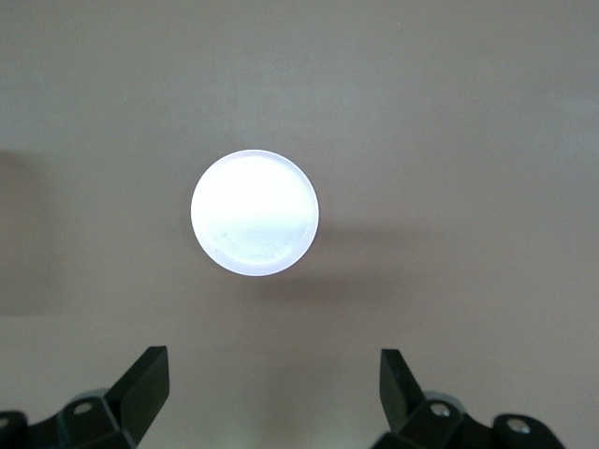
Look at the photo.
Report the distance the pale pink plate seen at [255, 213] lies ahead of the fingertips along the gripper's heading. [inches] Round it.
That'd be 15 inches.
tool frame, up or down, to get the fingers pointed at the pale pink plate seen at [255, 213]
Move the gripper up.
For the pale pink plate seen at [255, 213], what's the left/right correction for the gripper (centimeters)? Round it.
Best guess: 5 centimeters to the left.
